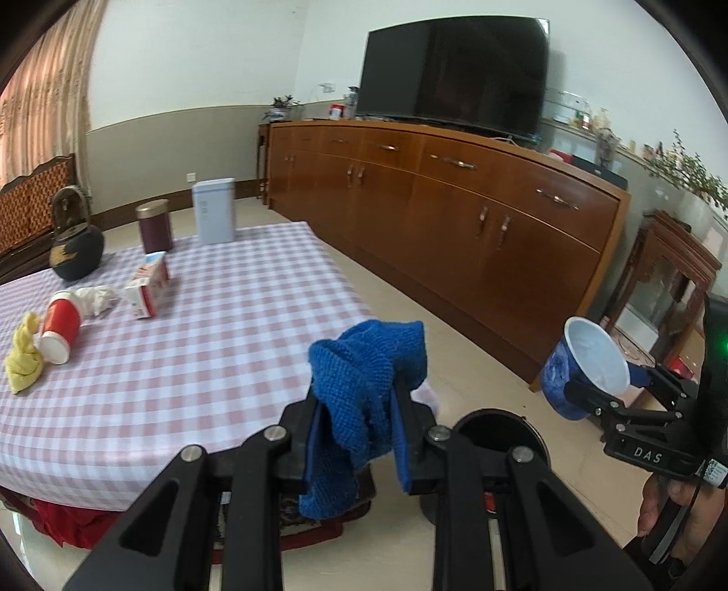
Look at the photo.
distance from the point at [160, 421] to the carton at [150, 286] is roughly 188 mm
From the lens, the crumpled blue cloth at [368, 359] is about 116 mm away.
The long wooden cabinet at [455, 217] lies at roughly 955 mm from the camera.
Relative to the camera, the checked table at [204, 346] sits at a depth of 277 mm.
The distance between the lens and the maroon tin at [154, 227] is 416 mm.
The range from the camera to the pale tin at [214, 212] is 464 mm.
Between the carton at [150, 286] and the point at [160, 421], the one that lies farther from the camera is the carton at [150, 286].
